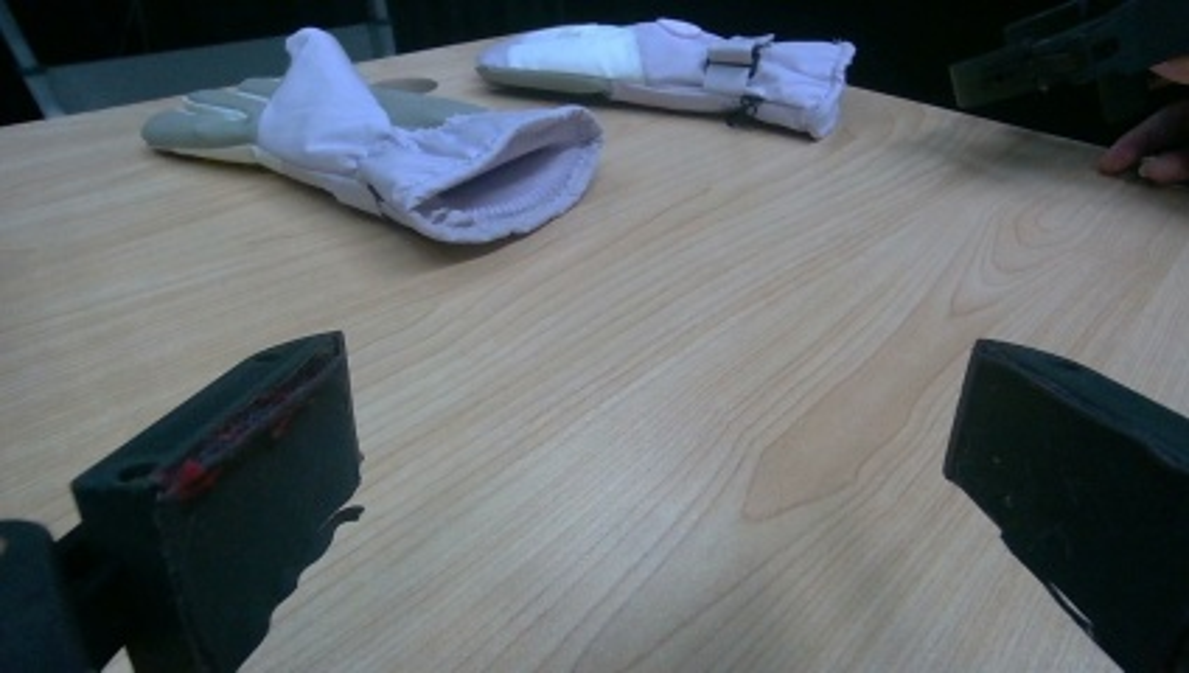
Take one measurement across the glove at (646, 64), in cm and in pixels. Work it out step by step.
Actual span ≈ 22.6 cm
Opposite edges: (494, 45), (839, 90)
Apparent span = √((839 - 494)² + (90 - 45)²) = 348 px
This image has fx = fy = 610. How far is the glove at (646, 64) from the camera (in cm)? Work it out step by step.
Depth = focal length · actual span / apparent span = 610 · 22.6 / 348 = 39.6 cm
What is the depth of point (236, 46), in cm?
141.2
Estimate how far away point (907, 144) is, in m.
0.356
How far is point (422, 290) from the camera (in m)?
0.232
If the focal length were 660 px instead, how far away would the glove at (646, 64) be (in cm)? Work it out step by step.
Depth = focal length · actual span / apparent span = 660 · 22.6 / 348 = 42.9 cm
